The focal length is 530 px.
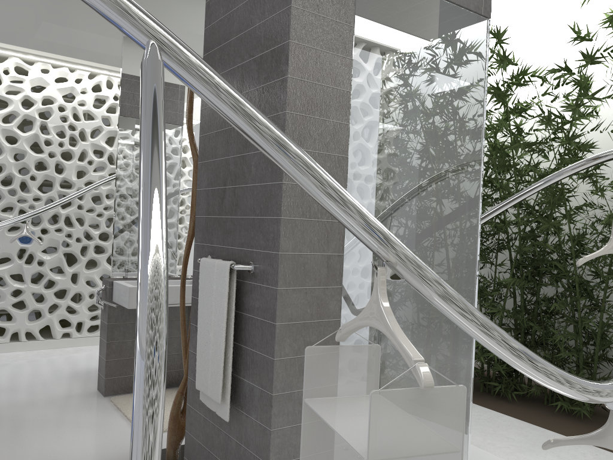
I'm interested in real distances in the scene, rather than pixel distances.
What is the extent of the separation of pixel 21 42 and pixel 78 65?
2.28 feet

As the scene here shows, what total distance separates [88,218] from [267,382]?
15.4 feet

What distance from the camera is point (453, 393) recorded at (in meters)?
1.00

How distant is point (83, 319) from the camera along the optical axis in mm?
6025

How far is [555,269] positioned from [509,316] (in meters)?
0.71

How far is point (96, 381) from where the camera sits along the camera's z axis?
4251mm

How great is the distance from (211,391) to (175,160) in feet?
8.10

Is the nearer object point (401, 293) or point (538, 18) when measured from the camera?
point (401, 293)

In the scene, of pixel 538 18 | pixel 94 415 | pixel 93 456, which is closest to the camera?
pixel 93 456

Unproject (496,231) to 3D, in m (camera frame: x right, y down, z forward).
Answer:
(1.83, 0.01, 5.11)

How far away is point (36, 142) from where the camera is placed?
227 inches

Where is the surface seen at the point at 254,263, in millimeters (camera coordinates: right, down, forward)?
(-211, 136, 2135)

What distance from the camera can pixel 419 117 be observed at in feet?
7.92

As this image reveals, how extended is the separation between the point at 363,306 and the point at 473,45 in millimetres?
1411

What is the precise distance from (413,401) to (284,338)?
1.09m

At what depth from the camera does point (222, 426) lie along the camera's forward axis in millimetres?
2317

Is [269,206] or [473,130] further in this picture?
[473,130]

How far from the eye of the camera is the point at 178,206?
169 inches

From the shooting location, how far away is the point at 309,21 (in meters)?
2.04

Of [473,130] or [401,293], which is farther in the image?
[473,130]

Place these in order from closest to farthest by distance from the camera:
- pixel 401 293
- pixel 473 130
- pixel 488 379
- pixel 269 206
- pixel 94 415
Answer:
pixel 269 206, pixel 401 293, pixel 473 130, pixel 94 415, pixel 488 379

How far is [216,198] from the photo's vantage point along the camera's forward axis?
2.46m

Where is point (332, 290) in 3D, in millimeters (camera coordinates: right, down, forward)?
(105, 243, 2146)
